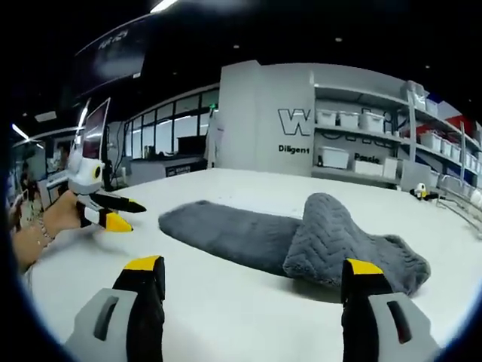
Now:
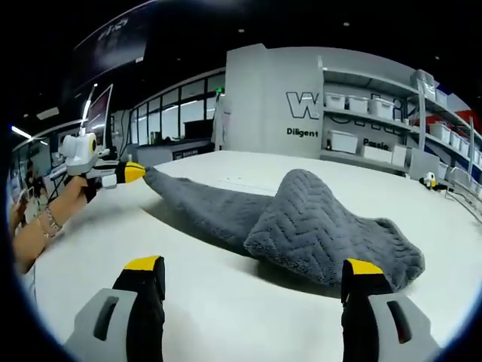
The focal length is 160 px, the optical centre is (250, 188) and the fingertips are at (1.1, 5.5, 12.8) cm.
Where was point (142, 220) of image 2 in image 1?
[150, 235]
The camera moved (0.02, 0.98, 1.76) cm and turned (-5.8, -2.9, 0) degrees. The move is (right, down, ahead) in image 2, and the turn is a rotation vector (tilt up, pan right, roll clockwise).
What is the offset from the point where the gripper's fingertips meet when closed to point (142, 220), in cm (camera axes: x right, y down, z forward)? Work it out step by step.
Same point in image 1: (150, 235)
Lens distortion: too large to triangulate
Depth by eye ≈ 24.8 cm
Right of the camera ≈ -20.3 cm
Down from the camera ≈ 6.1 cm
Offset = (right, down, depth) − fingertips = (-20.3, 6.1, 24.8) − (1.1, 5.5, 12.8) = (-21.4, 0.6, 12.0) cm
Between the fingers? no
